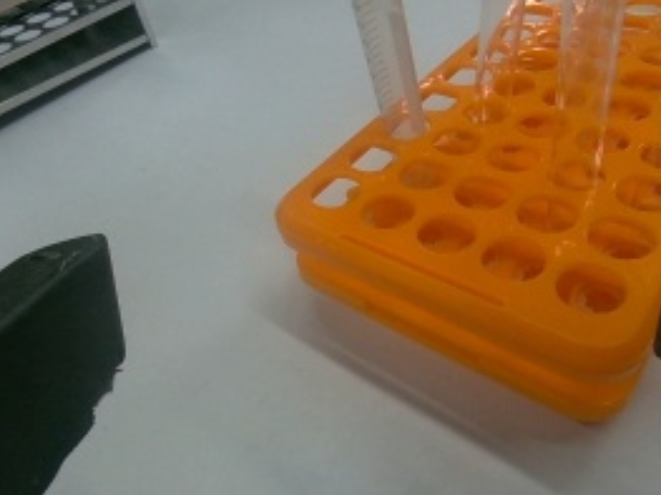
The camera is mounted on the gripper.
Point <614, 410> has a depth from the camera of 152 millimeters.
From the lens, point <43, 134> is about 372 millimeters away.
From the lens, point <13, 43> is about 379 millimeters away.
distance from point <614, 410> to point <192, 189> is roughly 225 millimeters
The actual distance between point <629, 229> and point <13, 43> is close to 399 millimeters.
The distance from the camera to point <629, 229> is 156 millimeters.
